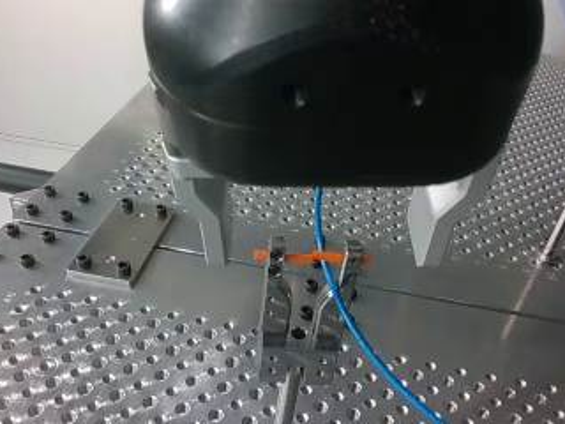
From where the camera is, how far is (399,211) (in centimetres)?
51.4

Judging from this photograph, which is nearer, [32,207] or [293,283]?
[293,283]

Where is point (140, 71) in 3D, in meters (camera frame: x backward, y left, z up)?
(-1.647, 0.431, 0.426)

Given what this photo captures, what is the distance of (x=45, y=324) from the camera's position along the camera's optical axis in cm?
35.6

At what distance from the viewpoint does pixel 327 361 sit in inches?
8.13

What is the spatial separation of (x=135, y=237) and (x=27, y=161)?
5.022 ft

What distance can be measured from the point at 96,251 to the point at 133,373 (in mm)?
119

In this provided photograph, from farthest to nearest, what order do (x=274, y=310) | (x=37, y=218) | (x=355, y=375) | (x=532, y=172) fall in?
1. (x=532, y=172)
2. (x=37, y=218)
3. (x=355, y=375)
4. (x=274, y=310)

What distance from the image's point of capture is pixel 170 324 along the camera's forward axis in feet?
1.204

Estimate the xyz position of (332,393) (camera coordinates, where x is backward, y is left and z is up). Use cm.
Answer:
(-33.3, -3.2, -11.3)

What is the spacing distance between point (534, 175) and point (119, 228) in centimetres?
44.6

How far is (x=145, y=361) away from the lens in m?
0.340

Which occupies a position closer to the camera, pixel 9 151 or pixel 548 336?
pixel 548 336

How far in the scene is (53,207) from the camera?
1.519 feet

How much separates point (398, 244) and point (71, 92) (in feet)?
5.014

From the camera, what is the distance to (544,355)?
377mm

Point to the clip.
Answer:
(304,301)

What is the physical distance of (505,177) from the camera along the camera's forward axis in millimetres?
587
